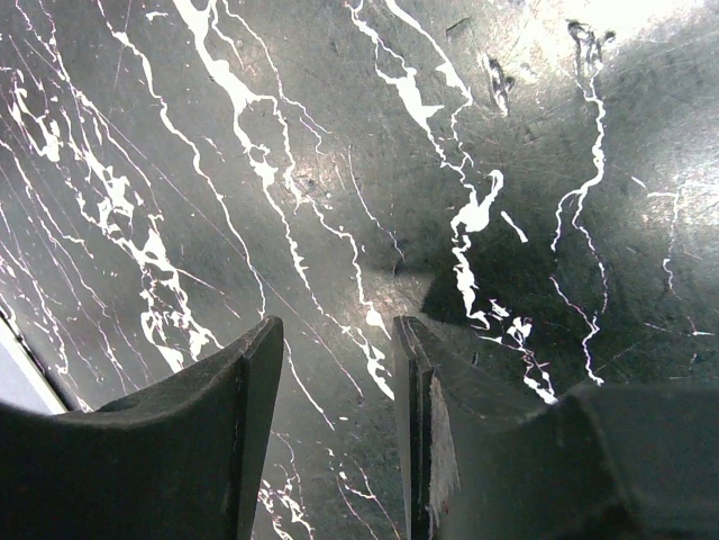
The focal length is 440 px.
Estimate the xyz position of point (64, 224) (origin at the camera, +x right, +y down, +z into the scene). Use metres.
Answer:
(-0.170, -0.029, 0.252)

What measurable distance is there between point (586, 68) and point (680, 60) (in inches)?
0.74

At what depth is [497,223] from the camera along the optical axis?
0.433 feet

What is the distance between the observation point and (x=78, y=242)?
25.2cm

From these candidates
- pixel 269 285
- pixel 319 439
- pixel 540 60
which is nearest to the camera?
pixel 540 60

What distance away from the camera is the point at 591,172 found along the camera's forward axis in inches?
4.52

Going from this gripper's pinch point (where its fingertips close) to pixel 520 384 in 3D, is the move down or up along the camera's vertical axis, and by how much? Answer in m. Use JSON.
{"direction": "down", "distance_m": 0.020}

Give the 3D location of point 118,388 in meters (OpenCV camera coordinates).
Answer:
(-0.163, 0.077, 0.296)

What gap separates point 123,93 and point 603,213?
193 millimetres

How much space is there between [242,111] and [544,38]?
10.4cm

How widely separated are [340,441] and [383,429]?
27 mm

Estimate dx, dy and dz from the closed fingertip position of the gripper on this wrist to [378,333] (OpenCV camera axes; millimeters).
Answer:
(15, 6, 20)

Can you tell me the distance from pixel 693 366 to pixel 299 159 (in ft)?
0.45

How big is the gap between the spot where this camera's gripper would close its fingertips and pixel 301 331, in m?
0.04

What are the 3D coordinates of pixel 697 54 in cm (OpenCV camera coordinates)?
(7.4, -4.8, 9.7)

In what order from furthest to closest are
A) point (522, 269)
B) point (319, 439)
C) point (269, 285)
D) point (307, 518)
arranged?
1. point (307, 518)
2. point (319, 439)
3. point (269, 285)
4. point (522, 269)

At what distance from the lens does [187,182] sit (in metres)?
0.19

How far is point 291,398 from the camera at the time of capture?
21.0 centimetres

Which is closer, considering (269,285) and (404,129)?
(404,129)

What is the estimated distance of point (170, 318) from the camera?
0.23m

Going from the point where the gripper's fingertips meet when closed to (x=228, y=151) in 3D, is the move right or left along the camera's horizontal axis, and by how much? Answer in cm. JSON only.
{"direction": "left", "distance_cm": 4.3}

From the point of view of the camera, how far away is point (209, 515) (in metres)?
0.08

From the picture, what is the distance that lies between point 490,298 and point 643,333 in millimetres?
43

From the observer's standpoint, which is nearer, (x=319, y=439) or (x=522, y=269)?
(x=522, y=269)

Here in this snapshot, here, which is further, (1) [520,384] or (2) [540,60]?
(1) [520,384]

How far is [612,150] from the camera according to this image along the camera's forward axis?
111 millimetres

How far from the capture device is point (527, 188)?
0.407ft
